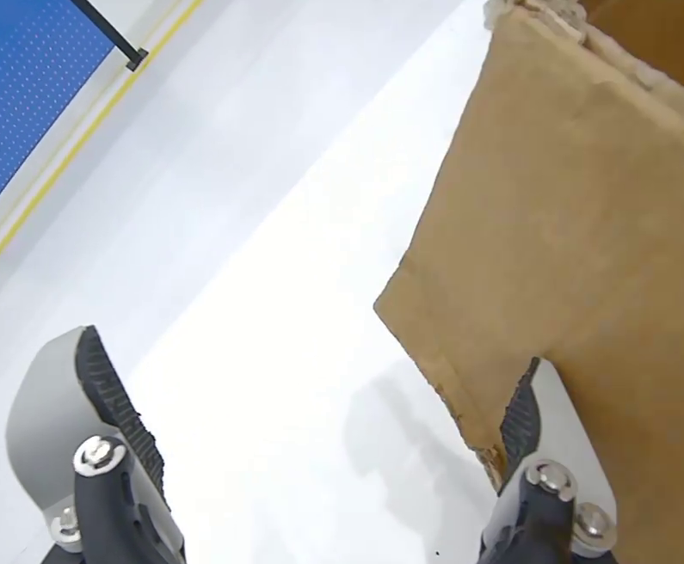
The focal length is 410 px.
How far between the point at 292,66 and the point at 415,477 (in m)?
1.735

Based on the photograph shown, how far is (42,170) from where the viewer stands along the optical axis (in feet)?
7.491

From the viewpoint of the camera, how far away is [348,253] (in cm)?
31.1

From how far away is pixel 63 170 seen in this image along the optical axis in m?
2.211

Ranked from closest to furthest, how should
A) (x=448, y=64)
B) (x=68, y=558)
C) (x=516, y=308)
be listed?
1. (x=68, y=558)
2. (x=516, y=308)
3. (x=448, y=64)

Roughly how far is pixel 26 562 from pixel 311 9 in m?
2.364

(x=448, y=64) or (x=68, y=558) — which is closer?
(x=68, y=558)

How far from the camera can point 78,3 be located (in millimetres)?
2081

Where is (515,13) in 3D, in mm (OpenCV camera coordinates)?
(37, -58, 96)

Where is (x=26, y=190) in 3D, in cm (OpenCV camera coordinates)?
(-179.0, -53.2, 227.8)

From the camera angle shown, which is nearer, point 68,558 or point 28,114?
point 68,558

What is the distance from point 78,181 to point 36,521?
1600mm

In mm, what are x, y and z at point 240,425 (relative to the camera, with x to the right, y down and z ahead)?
(-72, 102, 281)

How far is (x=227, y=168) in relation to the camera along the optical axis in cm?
158.1

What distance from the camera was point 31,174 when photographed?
226.4cm

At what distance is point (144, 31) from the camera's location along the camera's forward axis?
2.324 meters

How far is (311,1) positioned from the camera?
180.8 cm

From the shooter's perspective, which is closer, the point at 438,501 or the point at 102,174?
the point at 438,501

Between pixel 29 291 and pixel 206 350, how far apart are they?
6.843ft

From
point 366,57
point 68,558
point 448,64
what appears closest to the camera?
point 68,558

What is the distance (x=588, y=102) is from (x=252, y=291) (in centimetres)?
27.9

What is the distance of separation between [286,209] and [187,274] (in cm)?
120.1

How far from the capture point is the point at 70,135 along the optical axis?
2.292 meters
